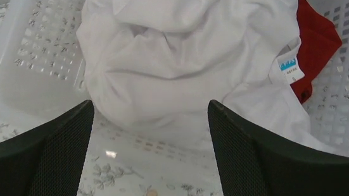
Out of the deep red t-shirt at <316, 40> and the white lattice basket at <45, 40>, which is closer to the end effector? The white lattice basket is nearer.
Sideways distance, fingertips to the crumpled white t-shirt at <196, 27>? About 4.2 centimetres to the right.
